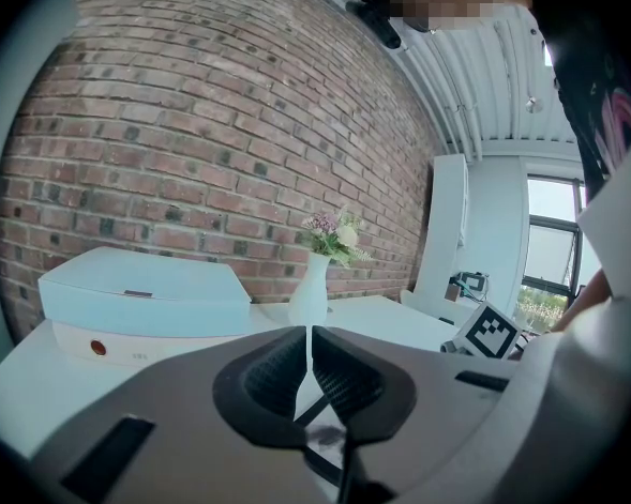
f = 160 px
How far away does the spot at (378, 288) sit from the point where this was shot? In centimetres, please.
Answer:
99.1 cm, roughly.
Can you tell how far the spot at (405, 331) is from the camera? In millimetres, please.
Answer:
Roughly 517 mm.
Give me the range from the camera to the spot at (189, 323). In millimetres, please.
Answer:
I'd say 188 mm.
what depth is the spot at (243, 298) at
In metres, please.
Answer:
Its depth is about 0.253 m.
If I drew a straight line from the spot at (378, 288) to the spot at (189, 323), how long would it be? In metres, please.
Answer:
I get 1.002 m.
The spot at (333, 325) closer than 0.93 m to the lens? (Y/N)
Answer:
Y
